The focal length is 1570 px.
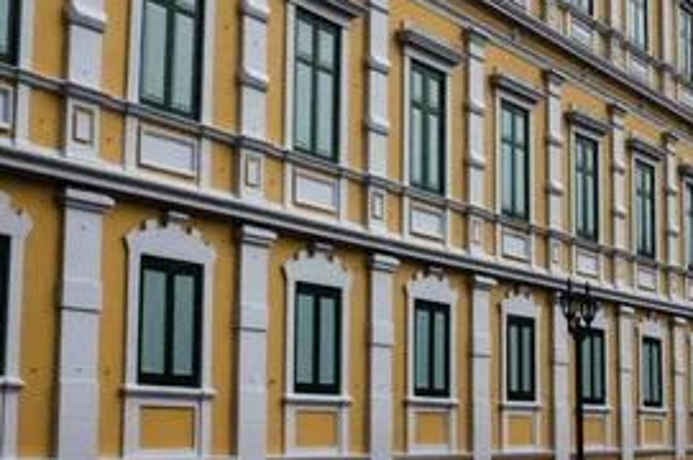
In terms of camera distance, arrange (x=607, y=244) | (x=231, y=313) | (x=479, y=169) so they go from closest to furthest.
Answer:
(x=231, y=313) → (x=479, y=169) → (x=607, y=244)

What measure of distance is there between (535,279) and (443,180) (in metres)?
3.58

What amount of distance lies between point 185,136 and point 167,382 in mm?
3063

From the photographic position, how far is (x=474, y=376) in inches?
1032

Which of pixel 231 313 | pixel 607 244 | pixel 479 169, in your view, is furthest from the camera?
pixel 607 244

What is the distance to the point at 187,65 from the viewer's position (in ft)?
65.6

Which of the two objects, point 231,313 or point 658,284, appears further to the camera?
point 658,284

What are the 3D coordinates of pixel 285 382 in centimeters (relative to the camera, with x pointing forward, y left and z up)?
(2141, 83, -206)

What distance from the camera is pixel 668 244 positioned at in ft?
116

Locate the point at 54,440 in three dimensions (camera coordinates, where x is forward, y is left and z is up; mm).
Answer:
(17397, 3188, -2305)

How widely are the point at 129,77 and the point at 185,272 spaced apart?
8.55ft

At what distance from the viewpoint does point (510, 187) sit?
28286mm

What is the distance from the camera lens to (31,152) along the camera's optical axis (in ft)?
55.5

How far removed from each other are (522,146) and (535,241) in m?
1.77

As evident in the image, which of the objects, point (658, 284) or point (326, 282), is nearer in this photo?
point (326, 282)

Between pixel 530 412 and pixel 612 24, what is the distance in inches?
370

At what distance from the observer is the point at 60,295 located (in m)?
17.6

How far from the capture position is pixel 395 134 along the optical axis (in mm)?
24398

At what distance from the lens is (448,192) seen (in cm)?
2586

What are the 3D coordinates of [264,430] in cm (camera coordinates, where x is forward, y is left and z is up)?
(2075, 107, -263)

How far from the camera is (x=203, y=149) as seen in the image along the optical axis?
20.0 metres

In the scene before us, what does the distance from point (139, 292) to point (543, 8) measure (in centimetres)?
1361

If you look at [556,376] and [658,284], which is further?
[658,284]
